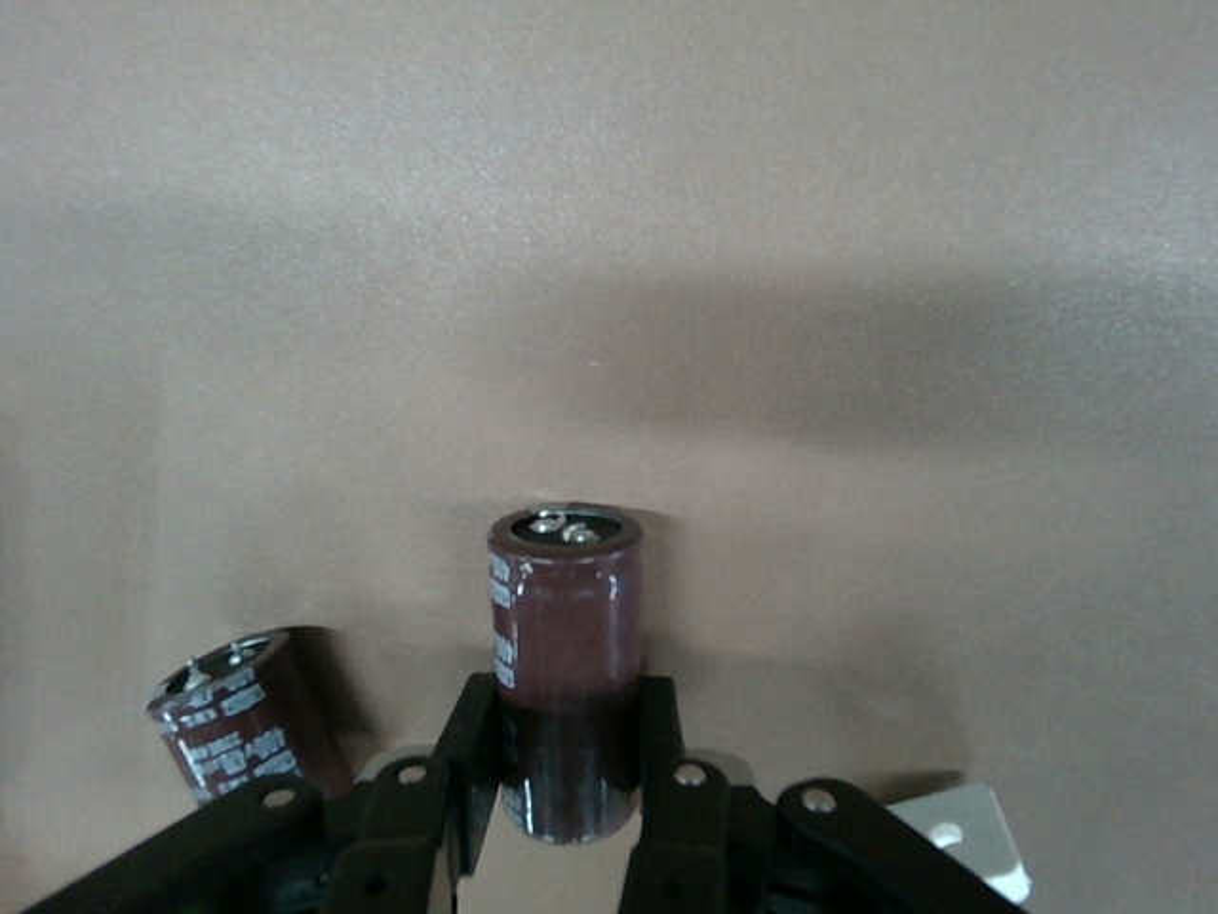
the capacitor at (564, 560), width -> Around 29 mm
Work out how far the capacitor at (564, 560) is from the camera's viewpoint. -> Around 136 mm
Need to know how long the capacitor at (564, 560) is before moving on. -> Around 68 mm
